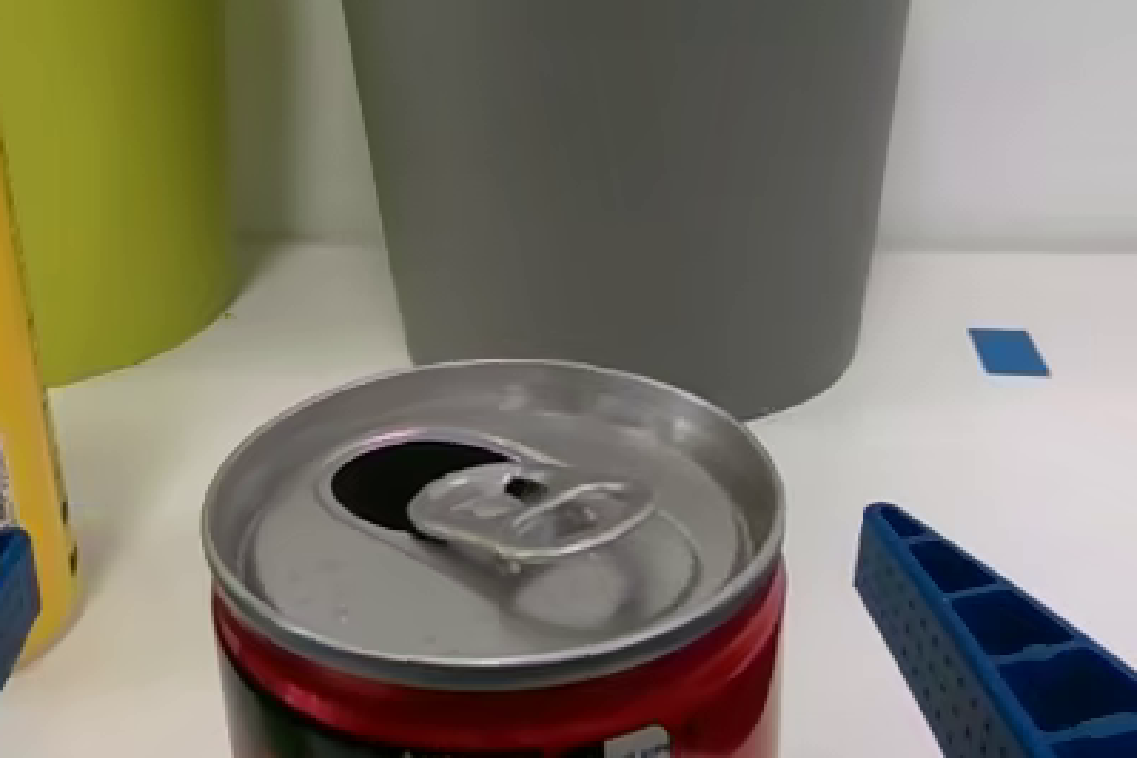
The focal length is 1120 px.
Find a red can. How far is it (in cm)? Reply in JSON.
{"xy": [494, 753], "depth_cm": 8.0}
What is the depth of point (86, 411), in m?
0.364
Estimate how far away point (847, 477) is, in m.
0.299
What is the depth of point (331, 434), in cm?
11.8
